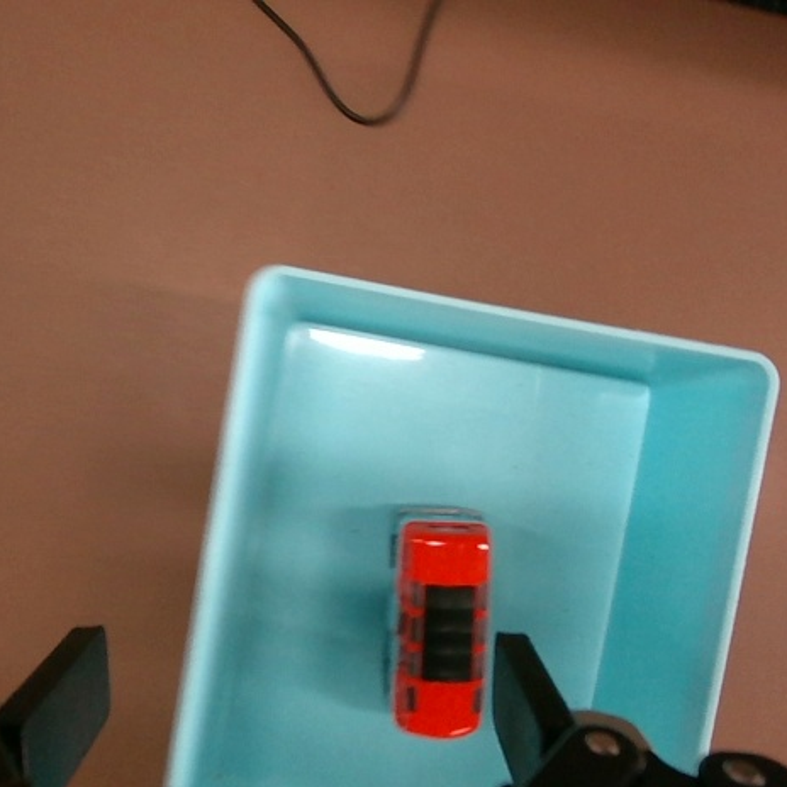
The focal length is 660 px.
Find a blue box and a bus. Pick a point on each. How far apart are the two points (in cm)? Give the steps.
Blue box: pixel (686, 509), depth ≈ 33.7 cm
Bus: pixel (441, 630), depth ≈ 33.3 cm
Gap in the image plane ≈ 14.1 cm
Depth gap = 33.7 - 33.3 = 0.4 cm
Straight-line distance = sqrt(gap in the image plane^2 + depth gap^2) = sqrt(14.1^2 + 0.4^2) = 14.1 cm
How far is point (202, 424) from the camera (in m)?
0.390
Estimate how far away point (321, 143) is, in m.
0.389
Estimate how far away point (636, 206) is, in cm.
39.4
